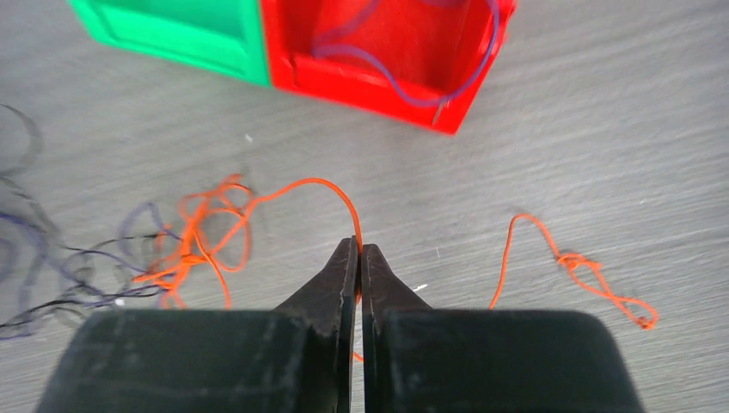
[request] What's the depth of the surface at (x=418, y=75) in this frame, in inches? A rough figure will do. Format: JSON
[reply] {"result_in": 10}
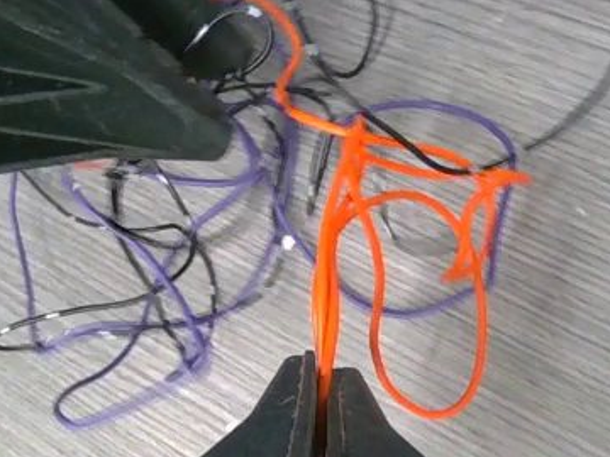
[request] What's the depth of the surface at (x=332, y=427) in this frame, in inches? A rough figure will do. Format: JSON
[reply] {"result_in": 4}
